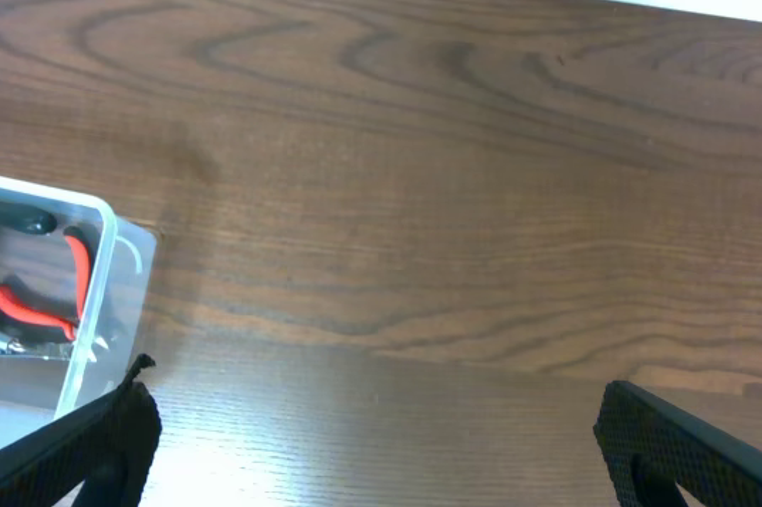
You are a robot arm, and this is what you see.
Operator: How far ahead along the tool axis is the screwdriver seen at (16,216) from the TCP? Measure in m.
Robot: About 0.270 m, forward only.
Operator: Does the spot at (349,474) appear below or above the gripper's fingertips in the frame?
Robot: In the frame, the spot at (349,474) is below the gripper's fingertips.
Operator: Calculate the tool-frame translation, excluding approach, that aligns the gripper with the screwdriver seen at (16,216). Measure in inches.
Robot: Shift 11.4 in left and 2.2 in down.
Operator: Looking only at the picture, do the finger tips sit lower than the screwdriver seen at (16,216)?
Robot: Yes.
